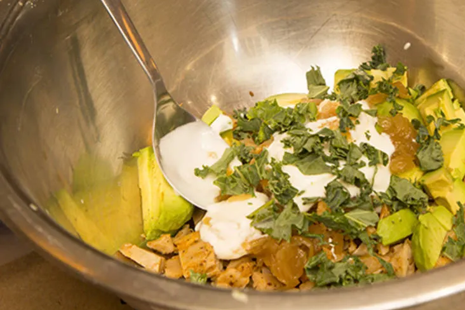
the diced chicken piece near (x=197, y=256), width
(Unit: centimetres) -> 1.4 centimetres
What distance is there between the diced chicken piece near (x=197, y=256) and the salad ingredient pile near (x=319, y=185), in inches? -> 2.1 inches
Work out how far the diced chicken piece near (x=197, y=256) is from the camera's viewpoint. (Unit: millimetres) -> 349 millimetres
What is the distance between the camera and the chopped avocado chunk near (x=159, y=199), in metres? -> 0.365 metres
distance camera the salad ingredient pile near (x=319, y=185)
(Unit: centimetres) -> 36.2 centimetres
